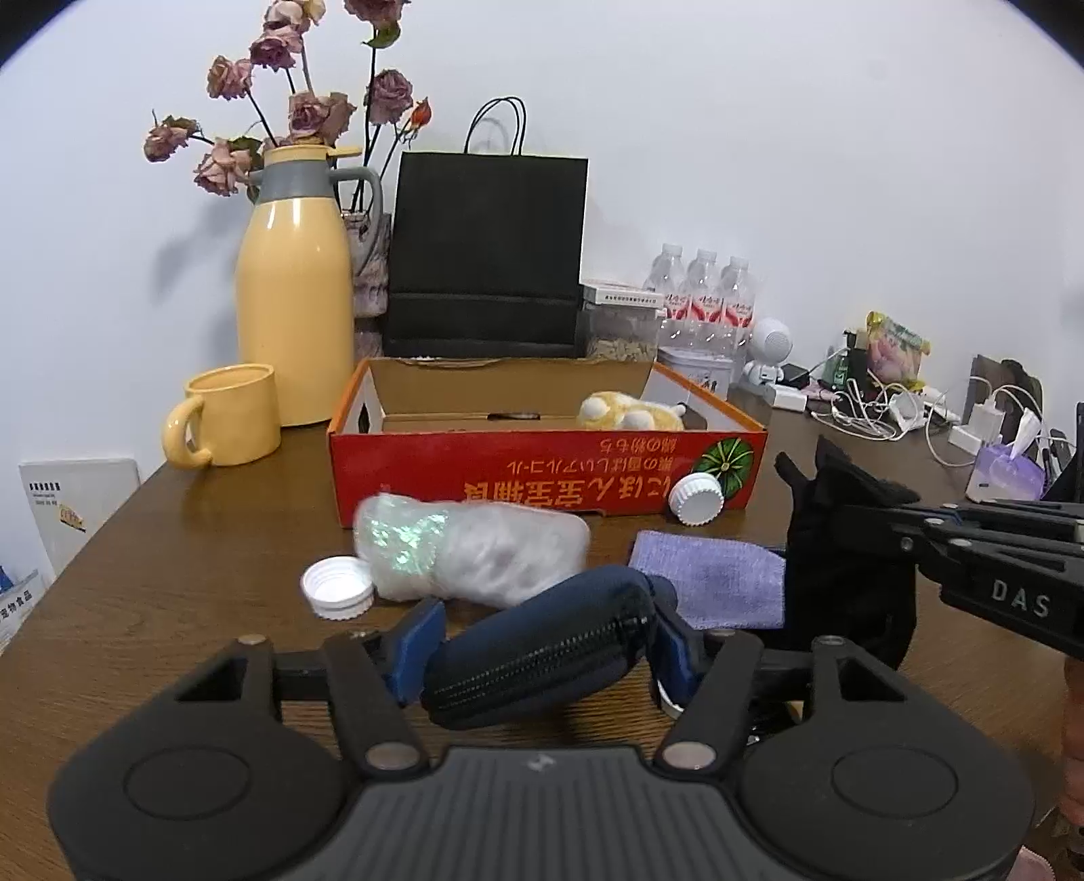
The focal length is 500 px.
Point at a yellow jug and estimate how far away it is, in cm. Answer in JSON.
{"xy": [295, 282], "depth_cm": 43.9}
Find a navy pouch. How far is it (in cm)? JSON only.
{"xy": [555, 650], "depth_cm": 12.6}
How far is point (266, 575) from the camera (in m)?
0.280
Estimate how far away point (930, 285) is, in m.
0.798
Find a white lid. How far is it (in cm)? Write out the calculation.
Position in the image: (698, 493)
Edges: (676, 515), (718, 482)
Apparent size = sqrt((718 - 676)^2 + (515 - 482)^2) = 53 px
Actual size: about 4.0 cm
Depth = focal length * actual size / apparent size = 500 * 4.0 / 53 = 37.7 cm
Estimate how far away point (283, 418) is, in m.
0.488
